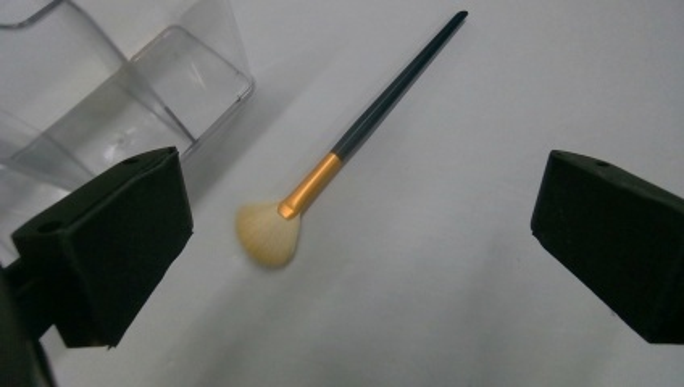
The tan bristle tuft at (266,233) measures 25 millimetres across.
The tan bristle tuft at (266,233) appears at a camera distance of 146 millimetres.
